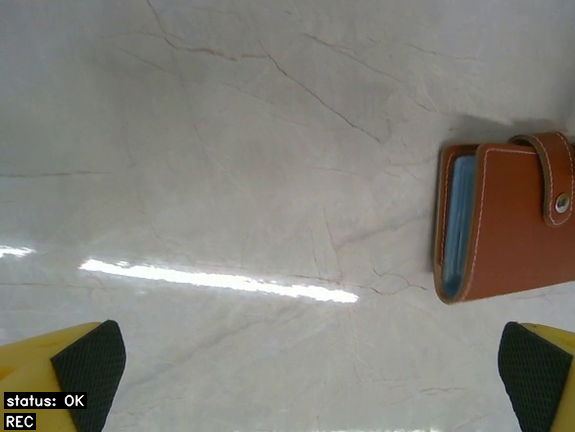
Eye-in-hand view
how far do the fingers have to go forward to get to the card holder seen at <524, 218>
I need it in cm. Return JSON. {"answer_cm": 8.6}
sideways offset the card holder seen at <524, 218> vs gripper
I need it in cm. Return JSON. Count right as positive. {"right_cm": 9.9}
